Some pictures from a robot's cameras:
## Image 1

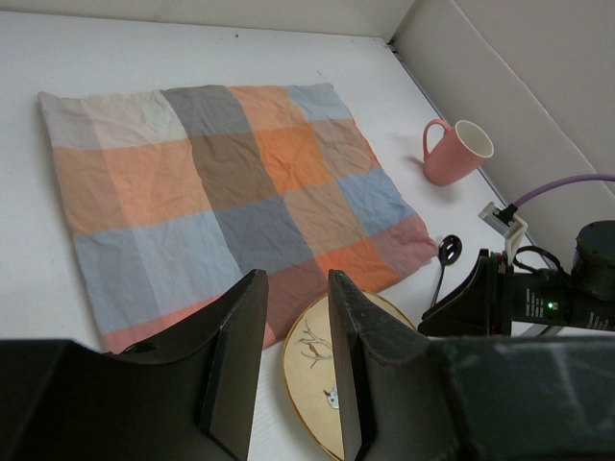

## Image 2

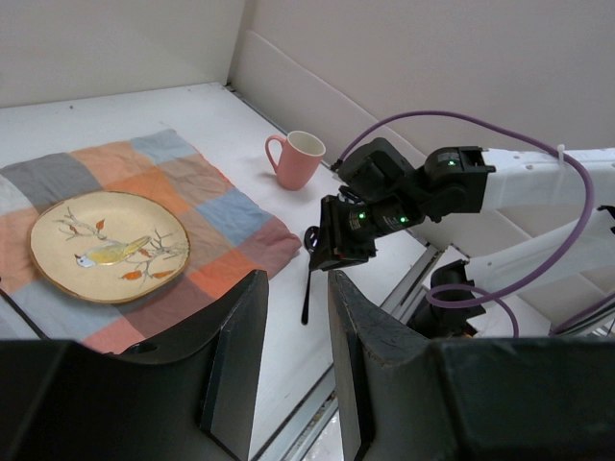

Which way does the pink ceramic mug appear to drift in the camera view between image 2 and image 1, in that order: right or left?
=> right
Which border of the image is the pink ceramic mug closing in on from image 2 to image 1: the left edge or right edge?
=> right edge
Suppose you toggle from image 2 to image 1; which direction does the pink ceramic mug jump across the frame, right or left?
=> right
